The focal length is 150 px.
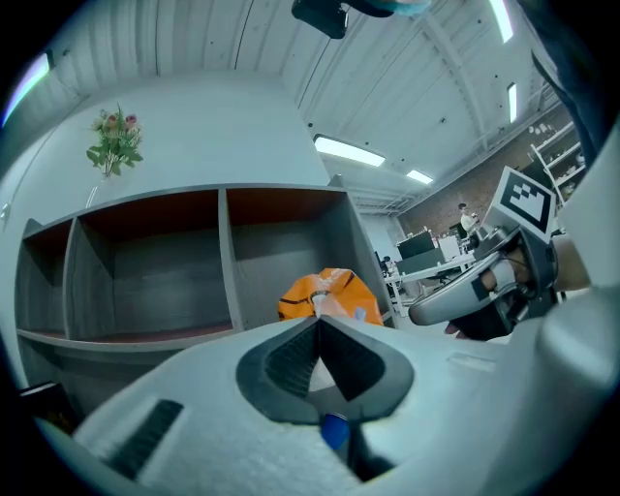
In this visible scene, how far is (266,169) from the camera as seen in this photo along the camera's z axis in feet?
1.40

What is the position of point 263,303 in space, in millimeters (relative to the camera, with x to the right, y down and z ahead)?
(-101, 123, 287)

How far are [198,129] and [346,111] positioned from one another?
199.3cm

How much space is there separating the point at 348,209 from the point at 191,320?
405mm

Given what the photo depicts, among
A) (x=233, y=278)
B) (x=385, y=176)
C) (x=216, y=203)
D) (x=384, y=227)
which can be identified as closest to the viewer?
(x=233, y=278)

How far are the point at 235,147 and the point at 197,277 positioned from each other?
43.1cm

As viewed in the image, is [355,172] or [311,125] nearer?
[311,125]

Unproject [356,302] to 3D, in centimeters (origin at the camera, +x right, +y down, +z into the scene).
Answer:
(4.7, 6.2, 14.9)

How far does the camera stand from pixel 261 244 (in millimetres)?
332

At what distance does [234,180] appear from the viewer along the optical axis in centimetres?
36.8

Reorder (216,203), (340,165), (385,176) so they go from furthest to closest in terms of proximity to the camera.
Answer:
(385,176)
(340,165)
(216,203)

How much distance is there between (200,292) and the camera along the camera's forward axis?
0.24 m

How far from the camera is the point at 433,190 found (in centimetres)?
405.7

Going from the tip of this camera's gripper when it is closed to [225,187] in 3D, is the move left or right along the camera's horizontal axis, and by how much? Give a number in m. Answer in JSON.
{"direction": "left", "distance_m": 0.149}

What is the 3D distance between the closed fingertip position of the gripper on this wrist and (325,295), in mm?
17

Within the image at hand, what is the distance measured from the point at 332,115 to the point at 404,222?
16.853ft

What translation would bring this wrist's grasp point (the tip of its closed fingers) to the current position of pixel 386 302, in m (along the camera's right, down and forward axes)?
(0.137, 0.060, 0.149)

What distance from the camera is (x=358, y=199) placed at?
3.92 metres

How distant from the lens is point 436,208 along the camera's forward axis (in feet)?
13.40

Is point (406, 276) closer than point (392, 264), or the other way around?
point (406, 276)

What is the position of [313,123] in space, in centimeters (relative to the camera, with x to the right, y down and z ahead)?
(1.6, -162.9, 162.5)

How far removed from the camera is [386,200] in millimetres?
4315

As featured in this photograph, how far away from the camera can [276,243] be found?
13.72 inches

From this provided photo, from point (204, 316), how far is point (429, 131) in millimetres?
3779

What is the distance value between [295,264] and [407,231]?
620.2cm

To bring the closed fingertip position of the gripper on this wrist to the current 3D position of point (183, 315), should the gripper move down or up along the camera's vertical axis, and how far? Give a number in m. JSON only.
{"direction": "down", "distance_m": 0.083}
